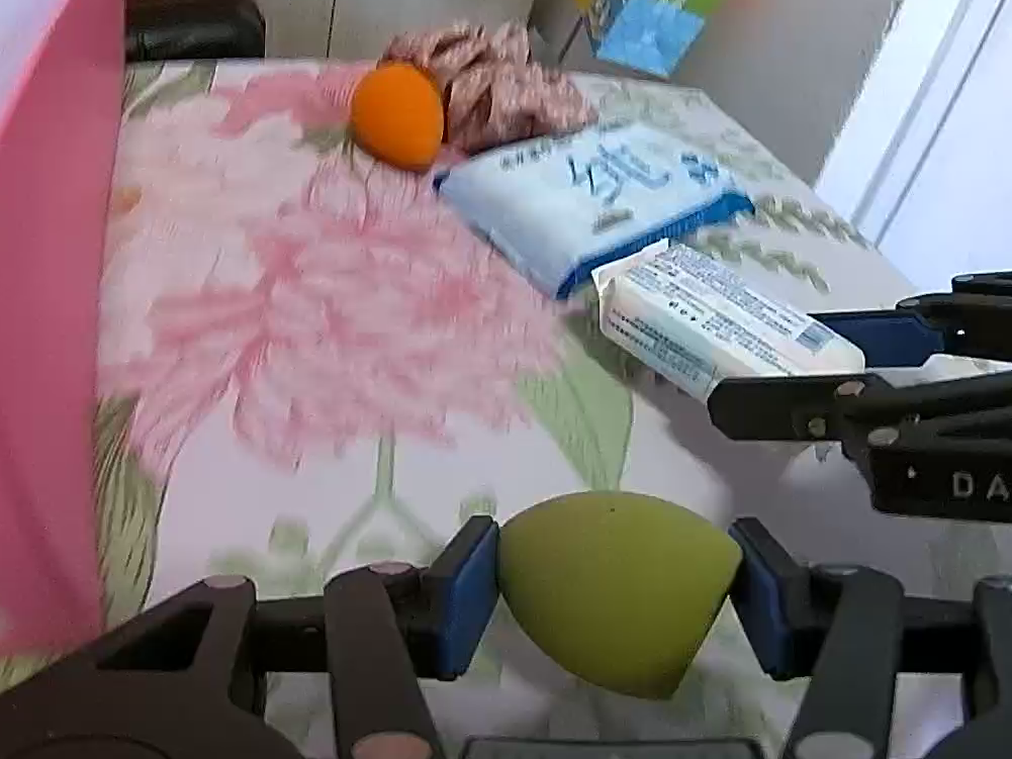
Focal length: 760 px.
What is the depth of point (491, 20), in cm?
113.8
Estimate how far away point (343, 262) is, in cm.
25.7
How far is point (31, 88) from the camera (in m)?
0.102
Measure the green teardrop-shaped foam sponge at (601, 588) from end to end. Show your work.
Real size: about 3.4 cm
Edge pixels: (561, 666), (649, 496)
Apparent size = sqrt((649 - 561)^2 + (666 - 496)^2) = 191 px
